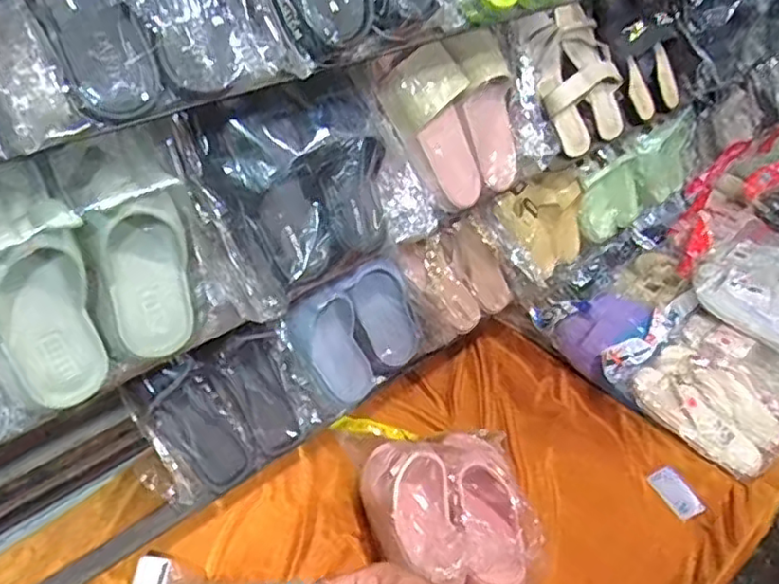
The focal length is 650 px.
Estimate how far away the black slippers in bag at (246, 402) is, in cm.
83.0
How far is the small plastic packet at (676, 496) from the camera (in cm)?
95.1
